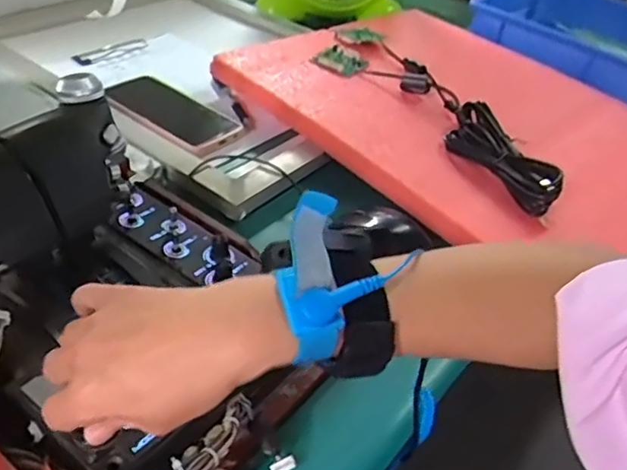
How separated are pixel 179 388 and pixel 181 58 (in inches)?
26.37

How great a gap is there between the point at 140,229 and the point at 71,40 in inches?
19.76

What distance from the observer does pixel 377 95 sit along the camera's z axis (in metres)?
0.73

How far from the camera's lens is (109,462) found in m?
0.31

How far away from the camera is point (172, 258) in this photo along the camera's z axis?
435 millimetres

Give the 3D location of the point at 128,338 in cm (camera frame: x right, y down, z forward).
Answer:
(-8.3, 4.7, 27.0)

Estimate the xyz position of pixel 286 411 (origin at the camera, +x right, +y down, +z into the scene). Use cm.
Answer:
(-1.8, 11.5, 39.5)

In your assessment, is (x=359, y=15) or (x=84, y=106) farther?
(x=359, y=15)

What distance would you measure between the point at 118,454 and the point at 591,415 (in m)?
0.23

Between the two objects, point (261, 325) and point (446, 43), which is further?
point (446, 43)

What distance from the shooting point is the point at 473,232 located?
0.58 m

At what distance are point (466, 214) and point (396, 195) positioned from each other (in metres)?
0.07

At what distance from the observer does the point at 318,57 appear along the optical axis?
0.77 metres

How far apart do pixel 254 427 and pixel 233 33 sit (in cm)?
67.5

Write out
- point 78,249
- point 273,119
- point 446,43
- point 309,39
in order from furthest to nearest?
point 446,43, point 309,39, point 273,119, point 78,249

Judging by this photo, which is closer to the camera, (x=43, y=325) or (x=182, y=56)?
(x=43, y=325)

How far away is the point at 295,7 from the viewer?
101.6 cm

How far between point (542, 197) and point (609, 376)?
0.37 meters

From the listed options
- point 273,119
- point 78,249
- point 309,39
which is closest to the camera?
point 78,249

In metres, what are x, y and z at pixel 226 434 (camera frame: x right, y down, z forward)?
(-0.051, 0.117, 0.356)

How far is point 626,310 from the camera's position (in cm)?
27.4

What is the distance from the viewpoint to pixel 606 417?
27.3cm

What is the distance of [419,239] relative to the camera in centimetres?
56.7
